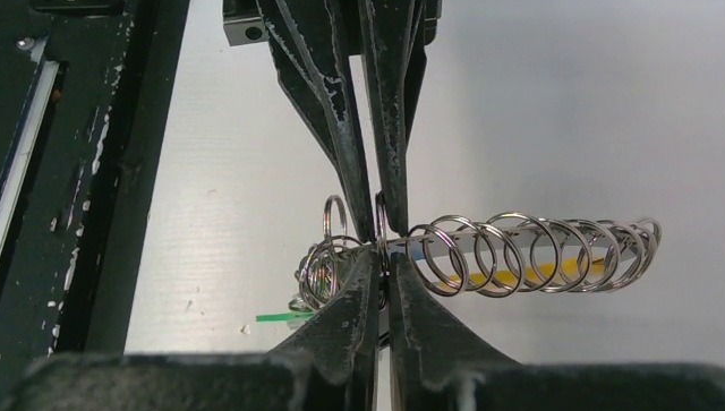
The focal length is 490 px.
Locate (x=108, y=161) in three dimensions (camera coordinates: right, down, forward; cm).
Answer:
(-17.6, -3.1, 34.8)

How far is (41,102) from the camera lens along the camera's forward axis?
1.189ft

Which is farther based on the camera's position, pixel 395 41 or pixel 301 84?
pixel 301 84

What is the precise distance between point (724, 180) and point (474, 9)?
0.22m

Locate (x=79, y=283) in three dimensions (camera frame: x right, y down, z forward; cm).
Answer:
(-17.7, 4.9, 31.4)

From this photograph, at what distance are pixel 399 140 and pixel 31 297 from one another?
0.28m

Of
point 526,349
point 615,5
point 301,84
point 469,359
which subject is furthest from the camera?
point 615,5

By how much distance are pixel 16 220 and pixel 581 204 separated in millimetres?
370

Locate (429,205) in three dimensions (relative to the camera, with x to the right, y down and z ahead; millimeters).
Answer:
(45, 0, 318)

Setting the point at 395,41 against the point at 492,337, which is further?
the point at 492,337

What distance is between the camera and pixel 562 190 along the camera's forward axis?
0.32 m

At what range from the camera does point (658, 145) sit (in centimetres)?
32.7

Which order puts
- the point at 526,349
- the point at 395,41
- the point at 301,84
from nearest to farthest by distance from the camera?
the point at 395,41, the point at 301,84, the point at 526,349

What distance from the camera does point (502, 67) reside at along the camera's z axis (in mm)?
360

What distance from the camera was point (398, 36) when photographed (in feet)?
0.42

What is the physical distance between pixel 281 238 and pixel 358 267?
194 millimetres

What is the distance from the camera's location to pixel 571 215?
0.31 metres

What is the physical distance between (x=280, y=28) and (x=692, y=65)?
0.35 m

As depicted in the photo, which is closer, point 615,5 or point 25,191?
point 25,191

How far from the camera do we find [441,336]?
84 mm

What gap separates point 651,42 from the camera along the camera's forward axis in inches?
14.29

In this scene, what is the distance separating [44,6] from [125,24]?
64 mm

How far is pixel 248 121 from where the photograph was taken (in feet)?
1.15
